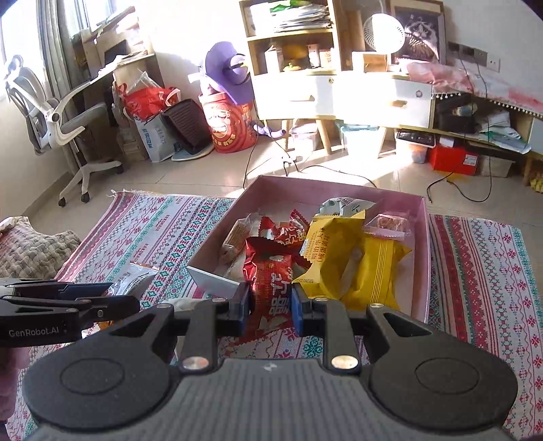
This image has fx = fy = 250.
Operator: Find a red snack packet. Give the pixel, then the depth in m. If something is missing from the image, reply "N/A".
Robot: (272, 288), 0.126 m
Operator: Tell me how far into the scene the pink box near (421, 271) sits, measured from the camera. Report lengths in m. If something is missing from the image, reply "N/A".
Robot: 0.233 m
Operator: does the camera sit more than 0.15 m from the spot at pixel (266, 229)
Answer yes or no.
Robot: yes
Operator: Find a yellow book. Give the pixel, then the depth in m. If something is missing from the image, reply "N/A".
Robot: N/A
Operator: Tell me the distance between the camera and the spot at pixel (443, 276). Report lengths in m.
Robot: 0.247 m
